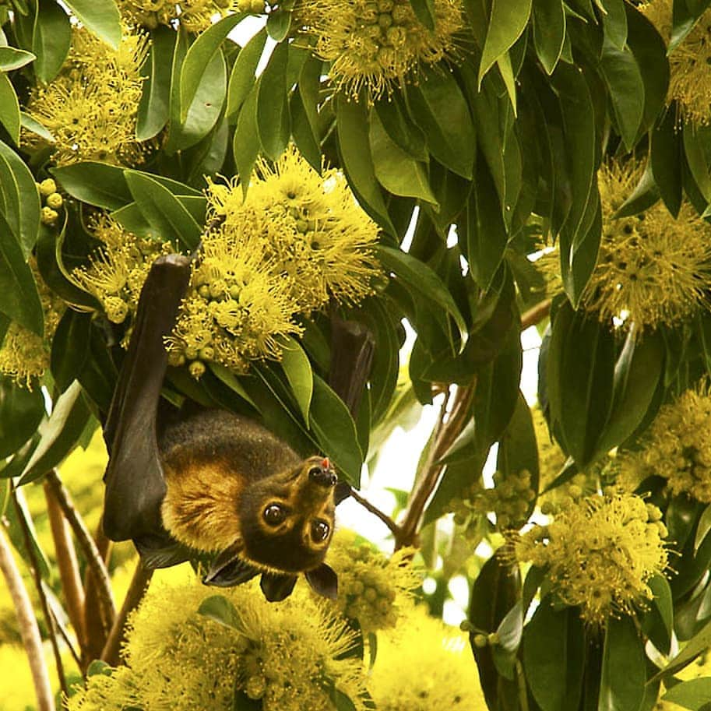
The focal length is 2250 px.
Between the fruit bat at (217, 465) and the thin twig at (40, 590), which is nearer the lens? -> fruit bat
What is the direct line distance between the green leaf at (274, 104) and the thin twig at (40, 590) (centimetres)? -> 48.4
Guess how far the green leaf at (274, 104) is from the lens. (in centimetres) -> 125.8
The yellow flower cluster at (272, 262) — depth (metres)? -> 1.201
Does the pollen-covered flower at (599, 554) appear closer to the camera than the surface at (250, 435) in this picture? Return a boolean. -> False
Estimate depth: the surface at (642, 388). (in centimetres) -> 145.2
